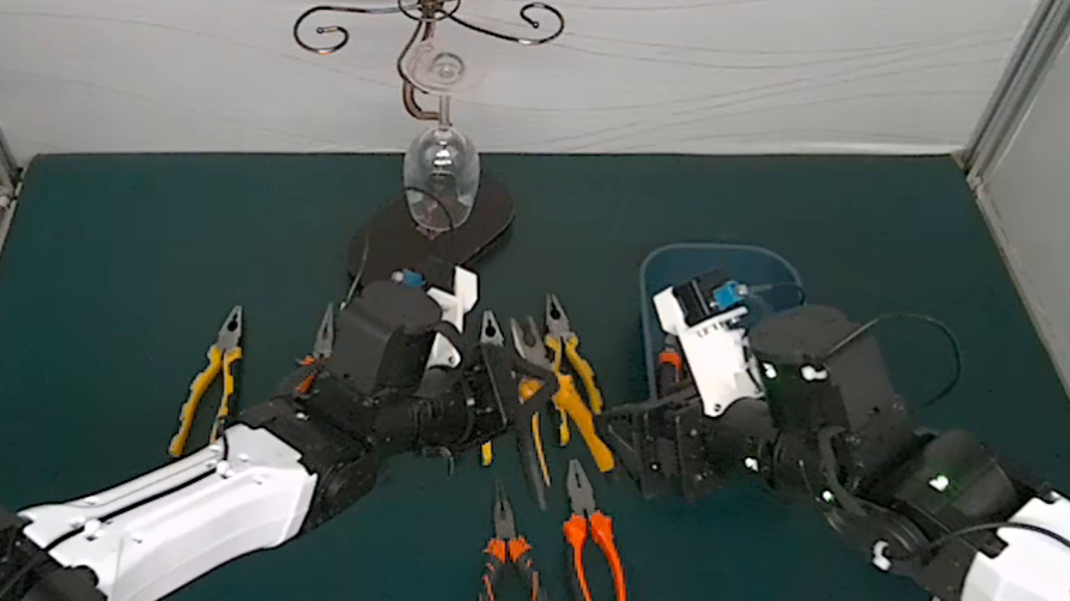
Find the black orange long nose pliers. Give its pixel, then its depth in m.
(508, 545), 0.920 m
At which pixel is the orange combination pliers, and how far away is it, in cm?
(583, 520), 92.9 cm
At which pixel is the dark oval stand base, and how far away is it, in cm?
(492, 209), 116.6 cm
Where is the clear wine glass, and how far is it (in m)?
(439, 176), 0.982 m
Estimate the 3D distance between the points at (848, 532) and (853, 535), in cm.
0.5
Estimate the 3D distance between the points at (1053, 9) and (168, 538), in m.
1.052
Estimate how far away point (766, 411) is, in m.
0.611
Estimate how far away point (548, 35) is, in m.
0.886
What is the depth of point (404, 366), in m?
0.686
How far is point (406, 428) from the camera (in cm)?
72.0
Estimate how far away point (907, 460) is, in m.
0.585
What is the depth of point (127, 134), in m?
1.242
